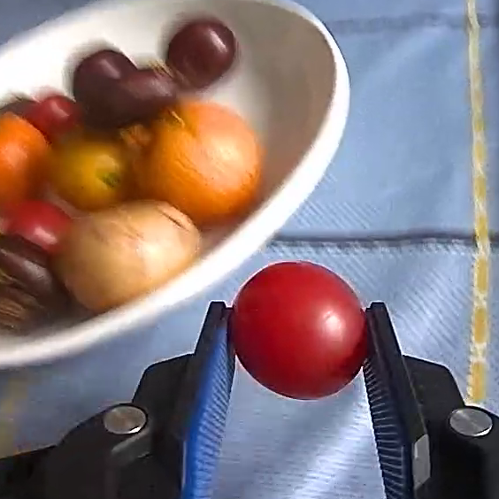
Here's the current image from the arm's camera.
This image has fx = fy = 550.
Query: Would a person facing the camera see the red tomato at (298,322) to the right of the orange at (200,163)?
Result: No
Query: Trimming the picture strip by strip from its top, does the orange at (200,163) survive longer than the red tomato at (298,322)?
Result: No
Query: A point further along the ray from the orange at (200,163) past the red tomato at (298,322) lies on which side of the red tomato at (298,322), left or right?
Result: Right
